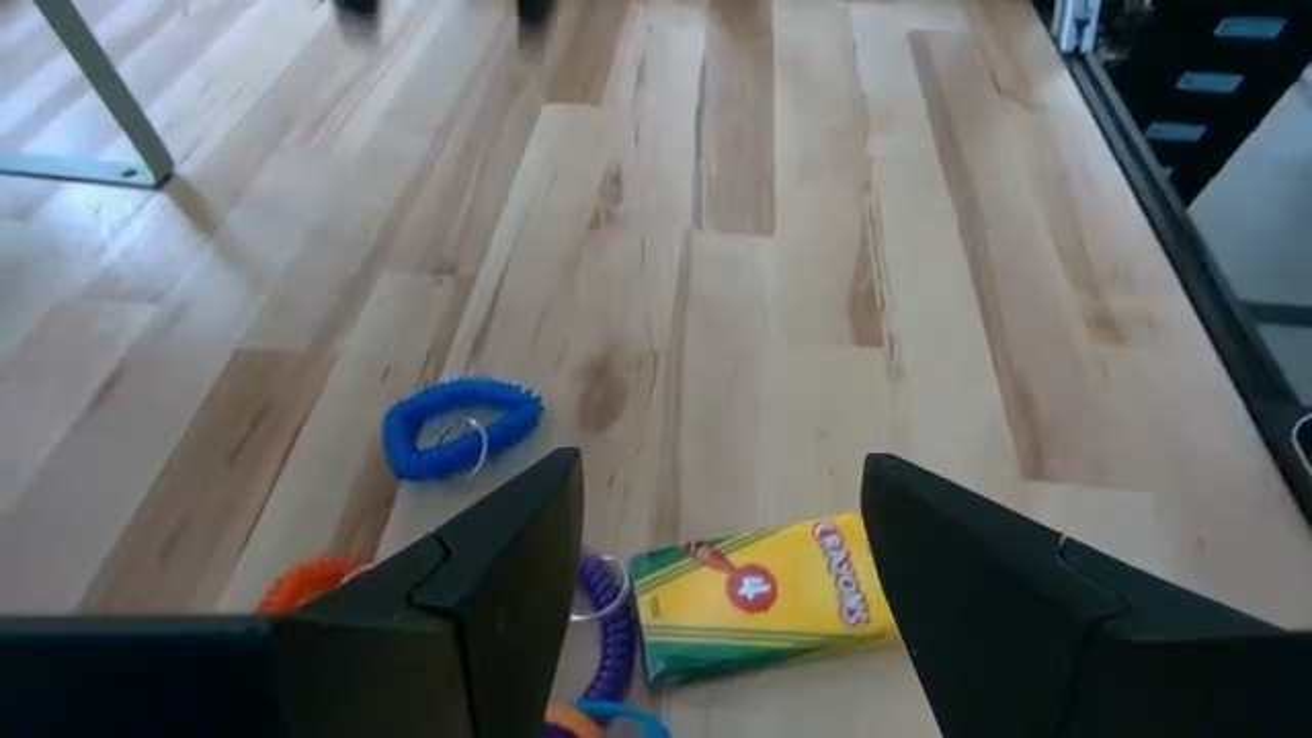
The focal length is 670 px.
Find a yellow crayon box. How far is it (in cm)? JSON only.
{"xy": [763, 597], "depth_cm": 19.9}
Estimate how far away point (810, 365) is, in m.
0.269
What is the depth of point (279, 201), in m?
0.327
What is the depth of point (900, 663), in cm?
20.0
